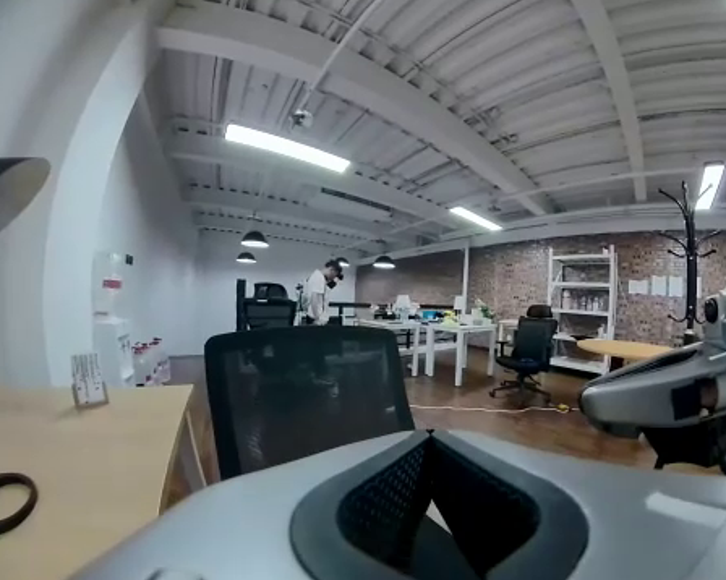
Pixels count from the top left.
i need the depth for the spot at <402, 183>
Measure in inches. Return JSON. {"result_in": 154}
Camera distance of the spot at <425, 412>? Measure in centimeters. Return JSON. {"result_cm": 207}
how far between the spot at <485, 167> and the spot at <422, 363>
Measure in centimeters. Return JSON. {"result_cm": 290}
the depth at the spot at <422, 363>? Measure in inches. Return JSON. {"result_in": 143}
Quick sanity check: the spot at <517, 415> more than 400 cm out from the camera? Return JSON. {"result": false}
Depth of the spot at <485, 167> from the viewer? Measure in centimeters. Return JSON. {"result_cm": 245}
